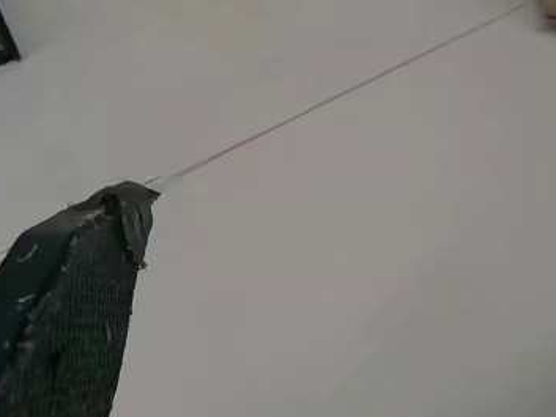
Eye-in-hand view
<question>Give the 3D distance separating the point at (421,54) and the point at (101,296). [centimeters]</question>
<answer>30.9 centimeters</answer>
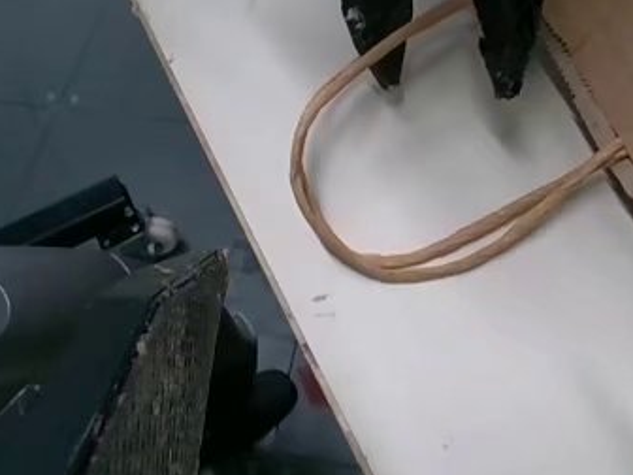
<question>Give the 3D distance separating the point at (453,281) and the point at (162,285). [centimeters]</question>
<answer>14.3 centimeters</answer>
